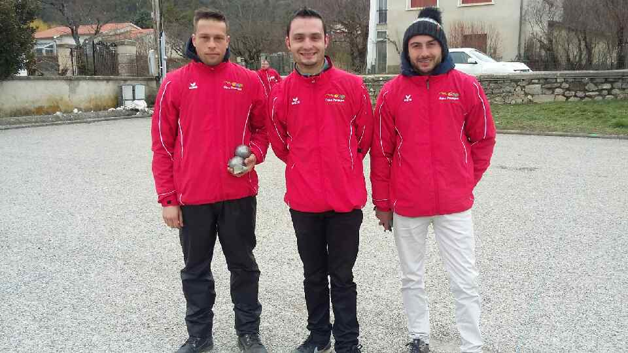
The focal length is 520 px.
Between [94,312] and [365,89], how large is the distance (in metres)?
2.52

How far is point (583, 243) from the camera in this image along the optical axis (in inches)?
205

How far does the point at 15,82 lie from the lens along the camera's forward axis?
17.7m

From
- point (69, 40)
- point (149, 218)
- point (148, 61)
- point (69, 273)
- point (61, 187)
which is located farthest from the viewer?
point (69, 40)

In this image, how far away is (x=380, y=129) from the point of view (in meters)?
3.07

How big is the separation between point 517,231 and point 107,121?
1604 cm

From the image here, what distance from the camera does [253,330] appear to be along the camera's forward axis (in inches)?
130

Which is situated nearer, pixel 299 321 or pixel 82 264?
pixel 299 321

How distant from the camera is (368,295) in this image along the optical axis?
4.08 meters

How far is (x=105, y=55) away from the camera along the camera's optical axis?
22.9 meters

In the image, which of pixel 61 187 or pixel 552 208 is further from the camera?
pixel 61 187

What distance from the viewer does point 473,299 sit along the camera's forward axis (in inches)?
116

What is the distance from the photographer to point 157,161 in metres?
3.15

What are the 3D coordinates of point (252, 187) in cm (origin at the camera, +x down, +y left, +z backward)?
(7, 38, -324)

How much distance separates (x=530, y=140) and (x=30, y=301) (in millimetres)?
11303

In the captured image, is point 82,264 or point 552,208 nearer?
point 82,264

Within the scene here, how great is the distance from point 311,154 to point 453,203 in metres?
0.85

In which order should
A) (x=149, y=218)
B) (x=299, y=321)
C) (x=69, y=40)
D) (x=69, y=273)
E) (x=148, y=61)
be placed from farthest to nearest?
(x=69, y=40) → (x=148, y=61) → (x=149, y=218) → (x=69, y=273) → (x=299, y=321)

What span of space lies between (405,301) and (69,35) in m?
57.1

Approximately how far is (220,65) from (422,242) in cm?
162

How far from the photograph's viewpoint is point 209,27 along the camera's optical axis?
3.05 metres

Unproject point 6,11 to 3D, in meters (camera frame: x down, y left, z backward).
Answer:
(-5.30, 9.86, -16.77)

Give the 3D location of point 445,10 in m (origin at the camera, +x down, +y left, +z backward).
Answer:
(-9.30, -7.36, -29.17)
